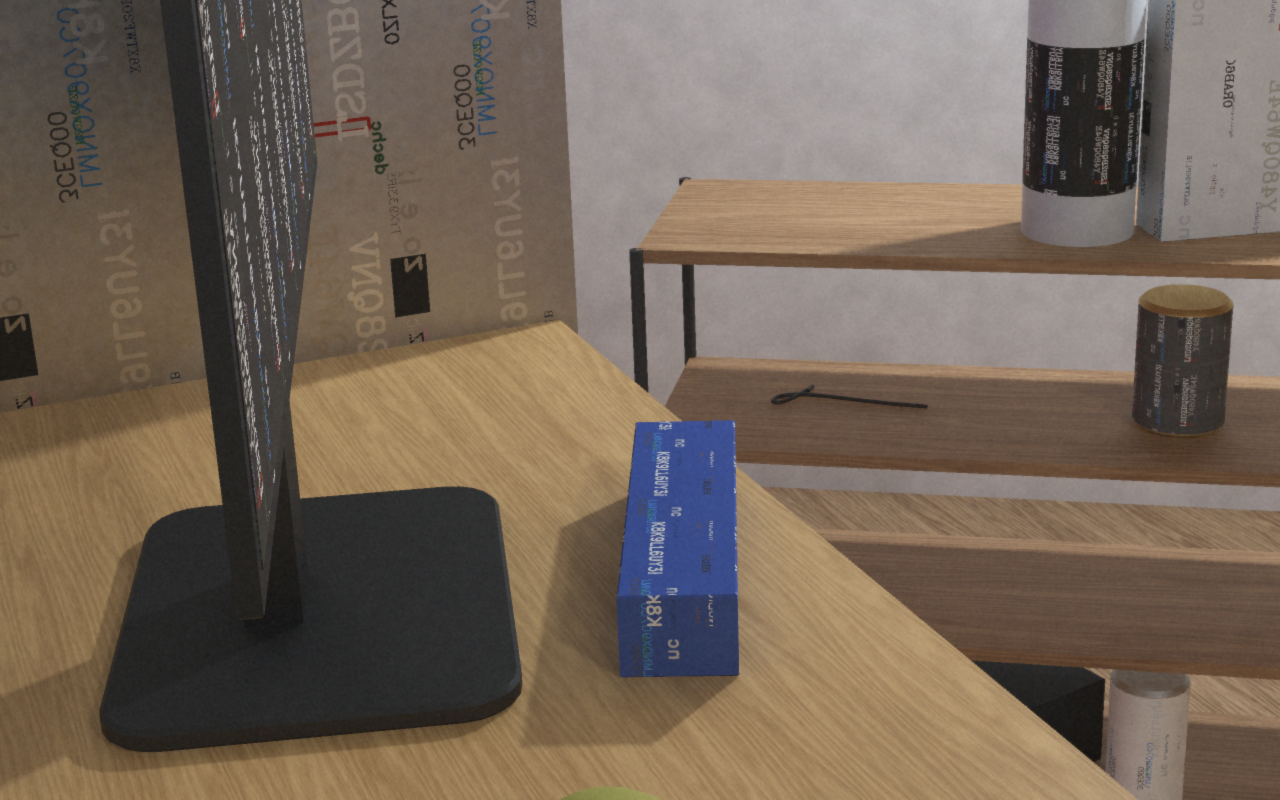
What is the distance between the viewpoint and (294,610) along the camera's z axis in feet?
2.81

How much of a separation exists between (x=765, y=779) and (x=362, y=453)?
387 millimetres

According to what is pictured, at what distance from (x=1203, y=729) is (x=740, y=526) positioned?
102.7 cm

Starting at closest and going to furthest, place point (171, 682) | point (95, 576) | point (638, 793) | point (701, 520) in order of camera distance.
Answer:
point (638, 793) → point (171, 682) → point (701, 520) → point (95, 576)

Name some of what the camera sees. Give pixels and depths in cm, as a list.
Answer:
- box (680, 553): 84.4 cm

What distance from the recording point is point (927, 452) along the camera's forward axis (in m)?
1.60

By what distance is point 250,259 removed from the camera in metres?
0.63

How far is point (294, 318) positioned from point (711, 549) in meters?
0.20

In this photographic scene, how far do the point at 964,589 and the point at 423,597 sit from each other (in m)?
0.95

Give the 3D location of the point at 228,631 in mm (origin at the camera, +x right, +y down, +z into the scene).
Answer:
(-177, 99, 853)

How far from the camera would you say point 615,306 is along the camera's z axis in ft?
10.46

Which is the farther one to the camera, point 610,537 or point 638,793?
point 610,537

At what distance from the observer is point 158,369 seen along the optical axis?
1.17 m

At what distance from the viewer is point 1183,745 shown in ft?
5.55

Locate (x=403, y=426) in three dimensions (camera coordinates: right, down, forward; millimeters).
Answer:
(-130, 15, 1094)

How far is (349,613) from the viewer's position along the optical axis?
2.835 feet

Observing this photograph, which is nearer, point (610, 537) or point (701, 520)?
point (701, 520)

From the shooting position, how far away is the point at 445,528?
0.94m
